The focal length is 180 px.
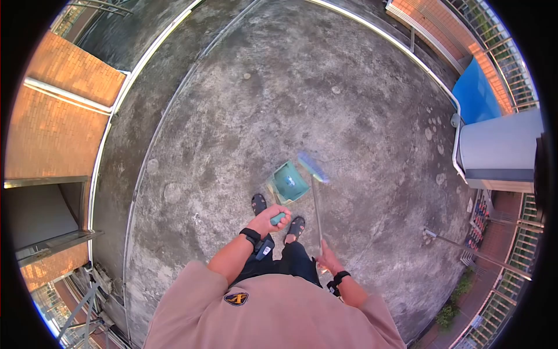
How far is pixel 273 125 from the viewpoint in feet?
4.019

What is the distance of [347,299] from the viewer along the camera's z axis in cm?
37.9

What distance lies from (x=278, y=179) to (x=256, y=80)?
76.9 cm

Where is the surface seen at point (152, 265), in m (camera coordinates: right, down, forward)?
(-1.165, 0.834, 1.233)

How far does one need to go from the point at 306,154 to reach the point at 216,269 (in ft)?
3.233

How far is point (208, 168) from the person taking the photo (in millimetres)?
1241

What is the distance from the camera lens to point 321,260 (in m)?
0.563

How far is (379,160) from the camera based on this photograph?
1.200 m

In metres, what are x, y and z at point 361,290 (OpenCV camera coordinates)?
(0.247, 0.326, 0.395)

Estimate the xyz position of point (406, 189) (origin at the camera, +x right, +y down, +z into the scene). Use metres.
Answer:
(1.086, 0.100, 1.195)

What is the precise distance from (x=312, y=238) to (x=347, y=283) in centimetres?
81.3

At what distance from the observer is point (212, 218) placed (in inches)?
49.13

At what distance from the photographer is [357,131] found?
120.3 centimetres

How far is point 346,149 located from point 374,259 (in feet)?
3.051

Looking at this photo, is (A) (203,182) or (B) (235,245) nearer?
(B) (235,245)

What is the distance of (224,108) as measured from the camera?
122.0cm

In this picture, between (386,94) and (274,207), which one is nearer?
(274,207)

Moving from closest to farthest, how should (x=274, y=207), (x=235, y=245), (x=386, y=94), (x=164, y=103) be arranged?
(x=235, y=245), (x=274, y=207), (x=386, y=94), (x=164, y=103)

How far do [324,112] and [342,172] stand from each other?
45.7cm

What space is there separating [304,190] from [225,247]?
885 mm

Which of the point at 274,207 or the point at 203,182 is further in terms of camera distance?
the point at 203,182

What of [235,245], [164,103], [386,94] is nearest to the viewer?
[235,245]

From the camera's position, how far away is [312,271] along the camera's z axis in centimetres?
61.0
